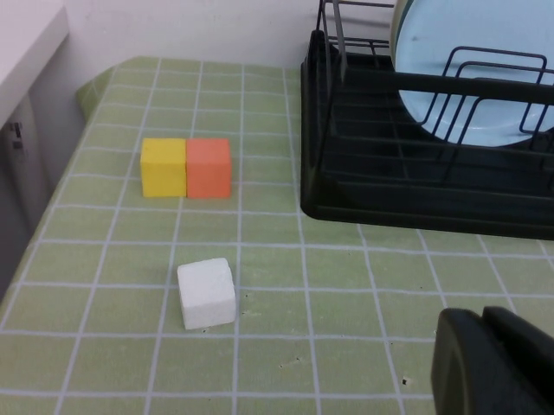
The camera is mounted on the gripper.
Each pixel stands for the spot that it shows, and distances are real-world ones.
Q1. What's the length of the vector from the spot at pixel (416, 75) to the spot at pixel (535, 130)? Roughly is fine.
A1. About 9 in.

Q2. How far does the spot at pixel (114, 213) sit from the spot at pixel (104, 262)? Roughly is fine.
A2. About 2 in.

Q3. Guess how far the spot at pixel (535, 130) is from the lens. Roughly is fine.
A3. About 20 in.

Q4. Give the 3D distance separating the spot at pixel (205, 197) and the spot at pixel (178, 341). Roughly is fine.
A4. About 6 in.

